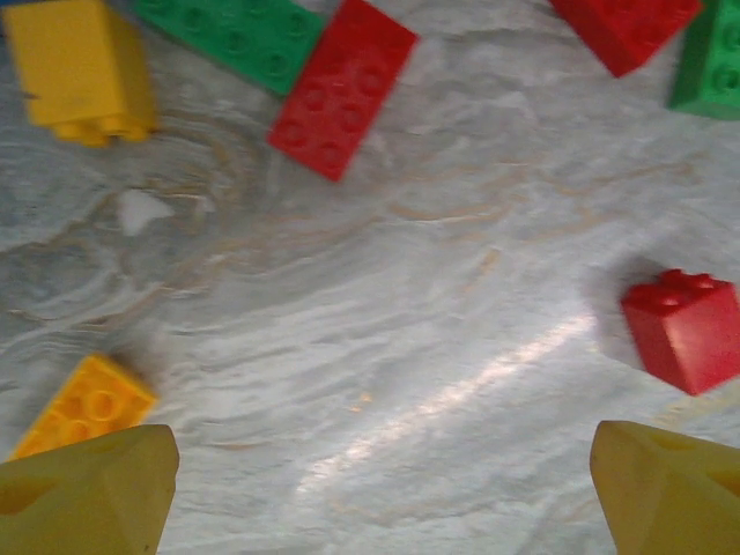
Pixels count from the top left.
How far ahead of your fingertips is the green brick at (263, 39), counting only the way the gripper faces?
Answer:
About 120 millimetres.
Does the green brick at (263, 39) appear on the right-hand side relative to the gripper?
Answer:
No.
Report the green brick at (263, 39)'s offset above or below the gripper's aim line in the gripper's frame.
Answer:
79 millimetres up.
